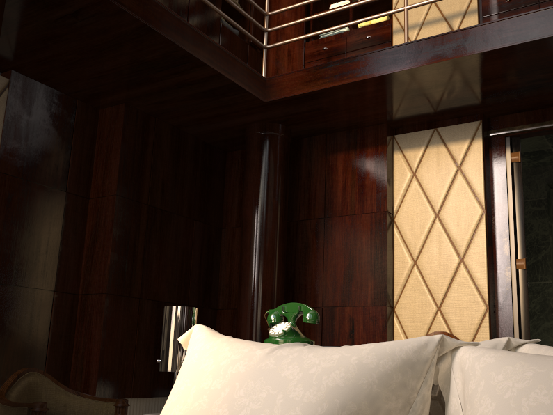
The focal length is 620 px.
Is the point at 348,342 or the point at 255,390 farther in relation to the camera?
the point at 348,342

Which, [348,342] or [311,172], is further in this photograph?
[311,172]

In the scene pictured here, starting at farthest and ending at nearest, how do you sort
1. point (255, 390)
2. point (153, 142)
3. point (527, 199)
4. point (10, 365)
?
point (527, 199) > point (153, 142) > point (10, 365) > point (255, 390)

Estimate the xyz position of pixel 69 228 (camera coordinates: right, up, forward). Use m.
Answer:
(-1.27, -0.13, 3.82)

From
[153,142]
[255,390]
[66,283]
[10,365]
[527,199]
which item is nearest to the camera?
[255,390]

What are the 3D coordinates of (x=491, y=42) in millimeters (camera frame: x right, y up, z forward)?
(1102, 847, 3150)

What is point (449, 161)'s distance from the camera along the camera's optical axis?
3.91 metres

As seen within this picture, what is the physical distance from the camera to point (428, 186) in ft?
13.0

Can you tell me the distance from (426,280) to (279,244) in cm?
97

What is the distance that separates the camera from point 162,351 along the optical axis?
1715 millimetres

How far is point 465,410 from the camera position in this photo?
0.81 m

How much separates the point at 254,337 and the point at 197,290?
2.30 ft

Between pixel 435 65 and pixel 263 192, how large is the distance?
1.39 m

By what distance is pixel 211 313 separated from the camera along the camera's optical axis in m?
4.48

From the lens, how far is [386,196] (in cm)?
400

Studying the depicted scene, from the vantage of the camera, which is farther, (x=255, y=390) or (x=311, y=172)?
(x=311, y=172)

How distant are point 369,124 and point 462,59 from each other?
1008 millimetres

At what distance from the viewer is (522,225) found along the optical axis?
12.3ft

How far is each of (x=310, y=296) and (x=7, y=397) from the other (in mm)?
1978

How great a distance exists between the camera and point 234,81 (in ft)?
11.9

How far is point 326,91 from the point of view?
3.70m

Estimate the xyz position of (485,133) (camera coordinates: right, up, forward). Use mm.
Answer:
(1336, 473, 3907)

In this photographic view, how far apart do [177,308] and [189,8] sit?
3.11 metres
